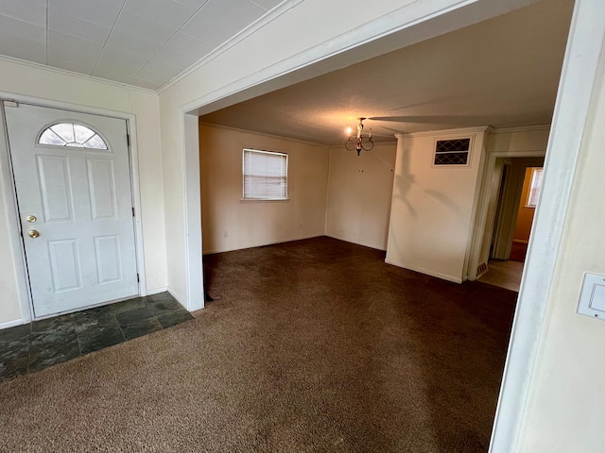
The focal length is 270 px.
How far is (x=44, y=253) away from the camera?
2.59m

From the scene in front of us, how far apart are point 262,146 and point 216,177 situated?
1190mm

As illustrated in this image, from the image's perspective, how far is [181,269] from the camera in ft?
9.71

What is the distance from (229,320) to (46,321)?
178cm

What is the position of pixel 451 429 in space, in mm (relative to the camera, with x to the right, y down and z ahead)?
(911, 1246, 1627)

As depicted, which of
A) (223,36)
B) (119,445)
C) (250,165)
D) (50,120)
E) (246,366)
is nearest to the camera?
(119,445)

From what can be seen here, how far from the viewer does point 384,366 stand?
2154mm

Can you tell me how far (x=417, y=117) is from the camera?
3350 millimetres

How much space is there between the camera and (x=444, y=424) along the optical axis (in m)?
1.66

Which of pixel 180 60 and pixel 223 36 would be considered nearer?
pixel 223 36

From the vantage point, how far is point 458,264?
4062mm

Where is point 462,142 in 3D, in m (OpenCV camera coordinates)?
(2.36, -1.25, 3.92)

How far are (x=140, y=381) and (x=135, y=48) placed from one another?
95.3 inches

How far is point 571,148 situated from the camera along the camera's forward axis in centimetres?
67

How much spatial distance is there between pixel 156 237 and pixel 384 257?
13.2 feet

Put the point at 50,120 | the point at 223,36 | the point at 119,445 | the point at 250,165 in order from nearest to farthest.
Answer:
the point at 119,445, the point at 223,36, the point at 50,120, the point at 250,165

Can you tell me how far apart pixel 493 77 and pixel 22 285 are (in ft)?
14.9

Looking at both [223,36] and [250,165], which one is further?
[250,165]

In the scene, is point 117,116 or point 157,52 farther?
point 117,116

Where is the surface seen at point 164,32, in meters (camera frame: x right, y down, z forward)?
(-0.90, -1.27, 1.74)

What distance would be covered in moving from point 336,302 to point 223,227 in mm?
2880

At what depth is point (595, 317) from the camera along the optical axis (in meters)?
0.71

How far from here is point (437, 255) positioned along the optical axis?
4285 millimetres
